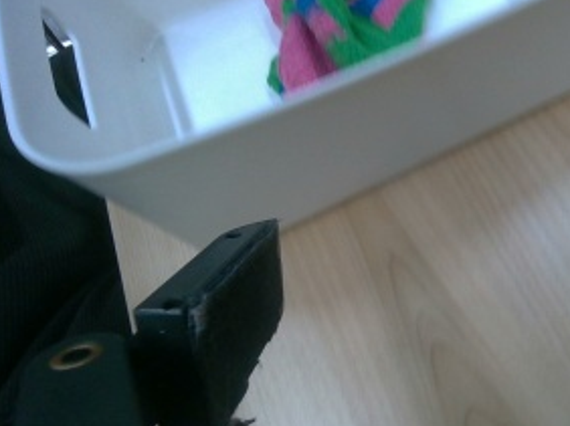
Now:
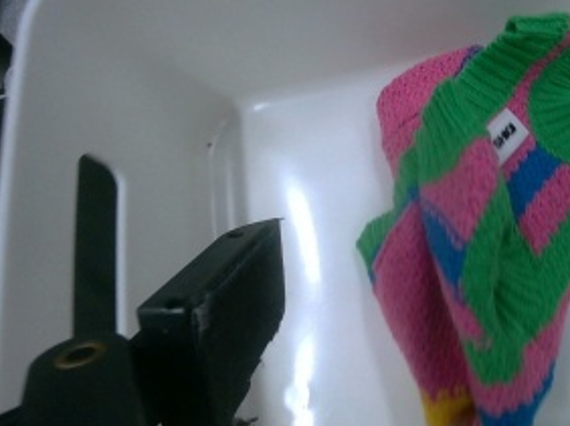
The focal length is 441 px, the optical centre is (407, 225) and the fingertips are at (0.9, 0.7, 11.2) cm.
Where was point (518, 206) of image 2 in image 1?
[369, 9]
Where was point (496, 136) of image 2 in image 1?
out of view
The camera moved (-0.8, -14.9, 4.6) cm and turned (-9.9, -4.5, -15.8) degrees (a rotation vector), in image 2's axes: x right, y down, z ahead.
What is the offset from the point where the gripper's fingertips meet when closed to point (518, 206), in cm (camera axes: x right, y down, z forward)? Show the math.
Same point in image 1: (369, 9)
Lens distortion: small
Without the rotation = (369, 9) rotated by (9.9, 4.5, 15.8) degrees = (479, -93)
Parallax in y = -93 − 206 = -299 px
Pixels from centre = -93 − 225 = -318 px
Depth = (focal length × move down − pixels from centre × move ahead) ÷ parallax = (441 × (-14.9) − (-318) × 4.6) ÷ (-299) = (-6570.9 − (-1462.8)) ÷ (-299) = -5108.1 ÷ (-299) = 17.1 cm
Right of the camera = (x − centre x) × depth ÷ focal length = (518 − 407) × 17.1 ÷ 441 = 4.3 cm
Down from the camera = (y − centre y) × depth ÷ focal length = (206 − 225) × 17.1 ÷ 441 = -0.7 cm
Offset = (right, down, depth) − fingertips = (4.3, -0.7, 17.1) − (0.9, 0.7, 11.2) = (3.4, -1.4, 5.9) cm
Between the fingers? no
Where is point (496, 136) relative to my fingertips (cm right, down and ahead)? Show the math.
Same point in image 1: out of view, so can't triangulate
Estimated depth ≈ 17.9 cm
Right of the camera = (x − centre x) × depth ÷ focal length = (496 − 407) × 17.9 ÷ 441 = 3.6 cm
Down from the camera = (y − centre y) × depth ÷ focal length = (136 − 225) × 17.9 ÷ 441 = -3.6 cm
Offset = (right, down, depth) − fingertips = (3.6, -3.6, 17.9) − (0.9, 0.7, 11.2) = (2.7, -4.3, 6.7) cm
Between the fingers? no
